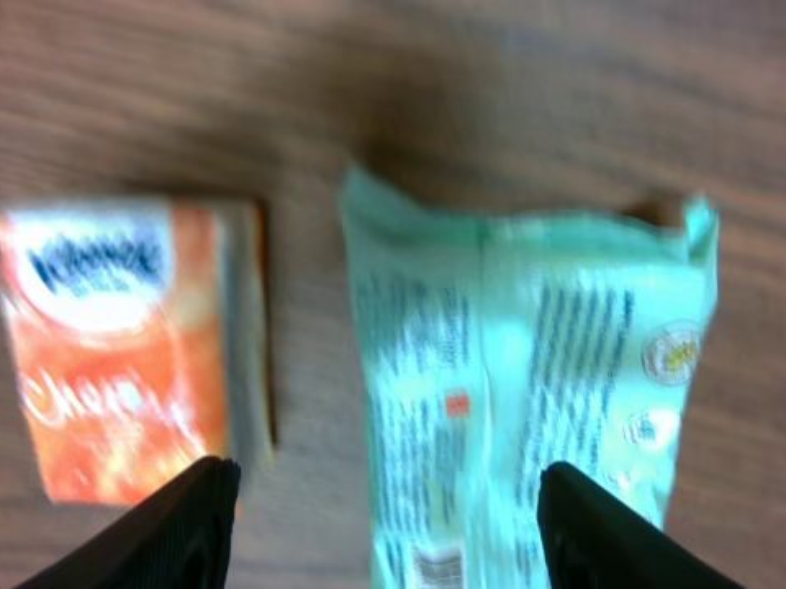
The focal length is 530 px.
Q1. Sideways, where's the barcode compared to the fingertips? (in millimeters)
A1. 12 millimeters to the right

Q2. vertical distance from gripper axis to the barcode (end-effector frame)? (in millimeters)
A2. 43 millimeters down

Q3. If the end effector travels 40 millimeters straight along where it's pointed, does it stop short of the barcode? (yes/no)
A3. no

